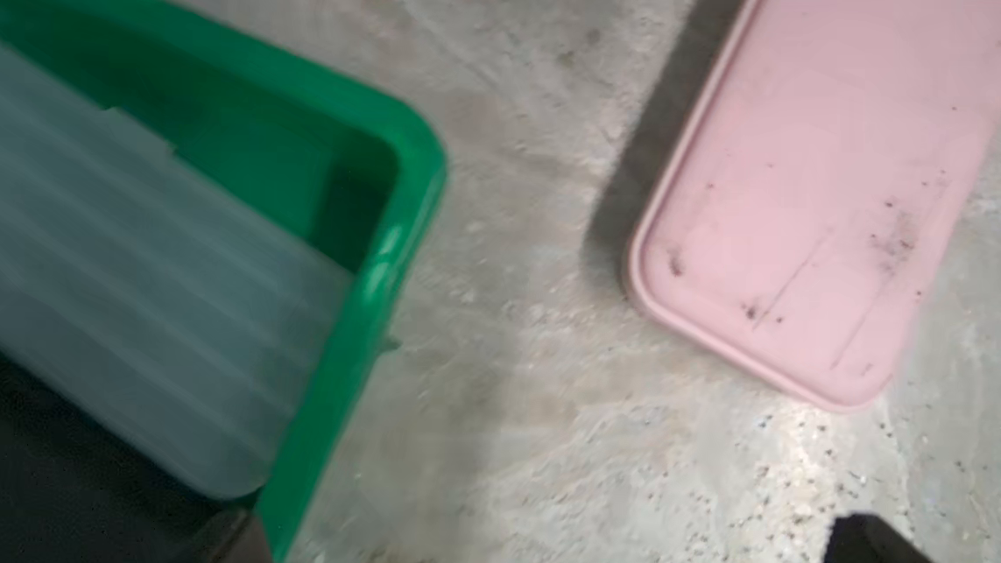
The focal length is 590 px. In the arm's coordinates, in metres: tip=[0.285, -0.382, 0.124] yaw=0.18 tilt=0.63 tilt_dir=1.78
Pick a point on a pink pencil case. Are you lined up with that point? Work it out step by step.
Pink pencil case: pixel (835, 151)
Where the gripper would land, going straight down: (558, 414)
Gap right in the image ≈ 0.089 m
Gap up in the image ≈ 0.079 m
Image right, in the arm's axes = (cos(yaw), sin(yaw)) = (cos(0.18), sin(0.18)) = (0.984, 0.179)
Image up, in the arm's axes = (-sin(yaw), cos(yaw)) = (-0.179, 0.984)
Move = gap right · image right + gap up · image up = 0.089 · (0.984, 0.179) + 0.079 · (-0.179, 0.984) = (0.073, 0.094) m
Goal = tip + move = (0.285, -0.382) + (0.073, 0.094) = (0.358, -0.288) m
Length of the move = √(0.073² + 0.094²) = 0.119 m
Lined up (within 0.02 m)? 0.119 ≥ 0.02, so no
